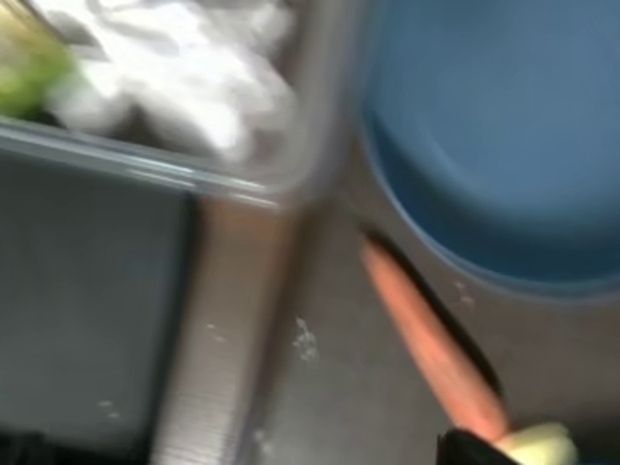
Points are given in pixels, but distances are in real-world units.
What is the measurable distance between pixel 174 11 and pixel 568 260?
0.222 metres

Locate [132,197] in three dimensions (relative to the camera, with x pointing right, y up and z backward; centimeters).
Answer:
(-9.2, 1.8, -28.8)

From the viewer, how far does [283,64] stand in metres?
0.275

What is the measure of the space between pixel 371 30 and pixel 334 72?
2.5cm

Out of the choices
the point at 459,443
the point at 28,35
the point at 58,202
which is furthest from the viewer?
the point at 58,202

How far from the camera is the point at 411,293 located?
0.981 ft

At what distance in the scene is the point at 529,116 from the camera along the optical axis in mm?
312

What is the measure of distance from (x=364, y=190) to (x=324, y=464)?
15.5cm

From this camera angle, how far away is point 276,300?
0.305 m

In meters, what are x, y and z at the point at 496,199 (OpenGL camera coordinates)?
(0.096, 0.017, -0.314)

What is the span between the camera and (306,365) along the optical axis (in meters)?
0.311

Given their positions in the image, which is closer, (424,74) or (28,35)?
(28,35)

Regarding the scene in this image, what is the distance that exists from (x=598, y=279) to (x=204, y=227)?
0.191 m

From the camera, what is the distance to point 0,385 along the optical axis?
287 millimetres

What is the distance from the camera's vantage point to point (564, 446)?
13.17 inches

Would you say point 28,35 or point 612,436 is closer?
point 28,35

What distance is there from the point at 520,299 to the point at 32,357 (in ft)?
0.874

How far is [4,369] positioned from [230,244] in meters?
0.140

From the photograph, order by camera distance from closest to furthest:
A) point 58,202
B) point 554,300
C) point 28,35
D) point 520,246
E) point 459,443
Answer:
1. point 459,443
2. point 28,35
3. point 58,202
4. point 520,246
5. point 554,300

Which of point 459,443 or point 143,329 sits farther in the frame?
point 143,329

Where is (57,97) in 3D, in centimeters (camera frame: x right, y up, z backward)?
(-11.3, 6.1, -24.6)

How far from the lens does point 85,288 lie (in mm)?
289

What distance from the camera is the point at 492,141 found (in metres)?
0.311
